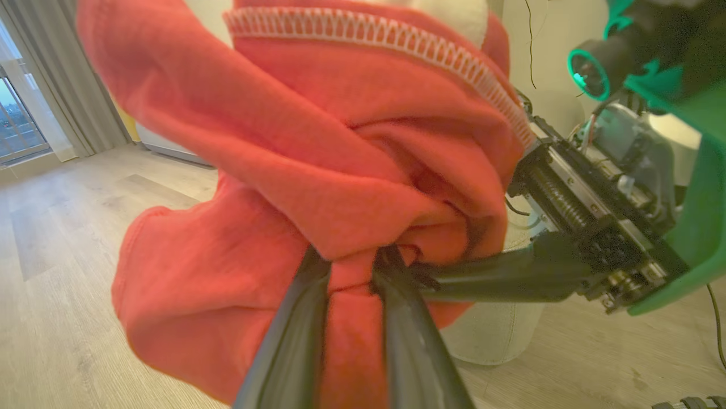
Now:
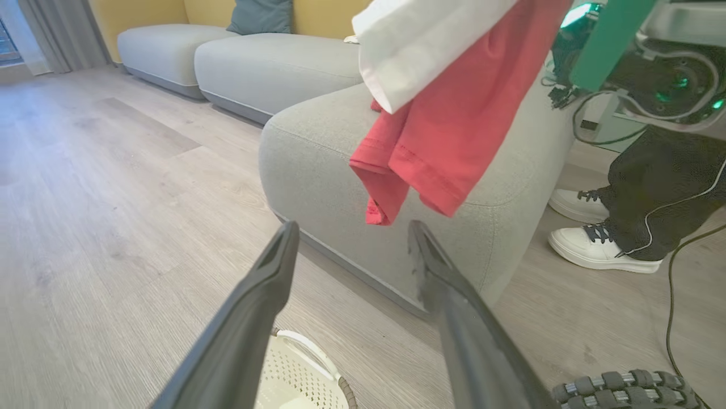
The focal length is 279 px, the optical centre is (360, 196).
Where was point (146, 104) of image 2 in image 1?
[166, 176]
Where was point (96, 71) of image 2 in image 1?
[117, 150]
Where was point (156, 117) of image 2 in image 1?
[176, 188]
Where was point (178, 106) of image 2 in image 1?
[196, 174]
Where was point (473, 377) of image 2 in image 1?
on the gripper
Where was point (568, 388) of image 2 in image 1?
out of view
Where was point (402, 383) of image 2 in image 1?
out of view
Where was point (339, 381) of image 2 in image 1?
out of view
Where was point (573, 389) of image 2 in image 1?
out of view
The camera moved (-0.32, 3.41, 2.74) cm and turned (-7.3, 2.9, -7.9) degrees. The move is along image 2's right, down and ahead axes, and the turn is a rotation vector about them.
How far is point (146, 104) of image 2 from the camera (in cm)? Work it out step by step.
Same point in image 1: (166, 176)
Lens distortion: small
Corrected for the turn = (166, 176) rotated by (7.3, -2.9, 7.9) degrees = (147, 109)
Shift in y = 109 − 104 = 5 px, too small to triangulate
Depth ≈ 169.1 cm
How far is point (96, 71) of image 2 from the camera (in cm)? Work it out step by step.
Same point in image 1: (117, 150)
Lens distortion: too large to triangulate
Depth ≈ 248.6 cm
